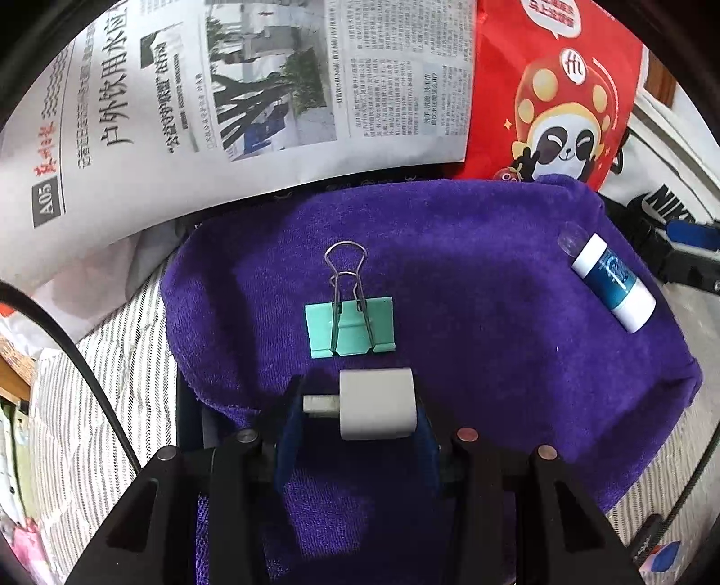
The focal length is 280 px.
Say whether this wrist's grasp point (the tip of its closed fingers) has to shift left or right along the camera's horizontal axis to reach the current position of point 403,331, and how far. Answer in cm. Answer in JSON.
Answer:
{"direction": "right", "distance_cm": 2.5}

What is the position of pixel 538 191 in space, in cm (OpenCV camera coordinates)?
(14.9, -9.8, 17.3)

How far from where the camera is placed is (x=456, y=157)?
0.526 ft

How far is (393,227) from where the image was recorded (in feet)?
0.548

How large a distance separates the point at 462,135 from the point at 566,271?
0.125 m

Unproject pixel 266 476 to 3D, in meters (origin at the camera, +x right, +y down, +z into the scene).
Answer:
(-0.024, 0.044, 0.063)

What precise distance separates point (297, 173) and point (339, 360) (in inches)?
3.91

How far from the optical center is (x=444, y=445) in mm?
72

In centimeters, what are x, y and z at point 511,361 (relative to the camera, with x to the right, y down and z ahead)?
(8.3, 2.6, 12.9)

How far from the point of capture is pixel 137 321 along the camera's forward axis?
15.3 cm

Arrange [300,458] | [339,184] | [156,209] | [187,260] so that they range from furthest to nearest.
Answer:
1. [339,184]
2. [187,260]
3. [300,458]
4. [156,209]

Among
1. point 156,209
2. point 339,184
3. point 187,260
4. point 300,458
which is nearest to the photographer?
point 156,209

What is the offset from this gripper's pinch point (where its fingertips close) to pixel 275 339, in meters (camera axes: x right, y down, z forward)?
(-0.041, -0.021, 0.007)

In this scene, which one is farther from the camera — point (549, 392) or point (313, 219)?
point (313, 219)

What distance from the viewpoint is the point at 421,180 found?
0.169m

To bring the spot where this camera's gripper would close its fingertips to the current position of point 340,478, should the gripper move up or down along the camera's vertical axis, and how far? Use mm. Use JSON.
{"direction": "down", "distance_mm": 36}

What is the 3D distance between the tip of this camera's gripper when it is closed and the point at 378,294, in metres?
0.051

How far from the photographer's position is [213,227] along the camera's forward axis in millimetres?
141

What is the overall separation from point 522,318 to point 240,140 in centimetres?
18.2

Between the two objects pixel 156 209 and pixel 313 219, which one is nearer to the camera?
pixel 156 209

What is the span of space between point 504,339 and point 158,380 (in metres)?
0.201

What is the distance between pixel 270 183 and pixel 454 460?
0.142 metres

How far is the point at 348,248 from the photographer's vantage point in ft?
0.539

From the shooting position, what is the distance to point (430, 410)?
0.089 meters

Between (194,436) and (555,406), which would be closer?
(194,436)

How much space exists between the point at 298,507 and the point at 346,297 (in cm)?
11.0

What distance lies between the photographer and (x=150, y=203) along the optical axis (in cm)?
8.2
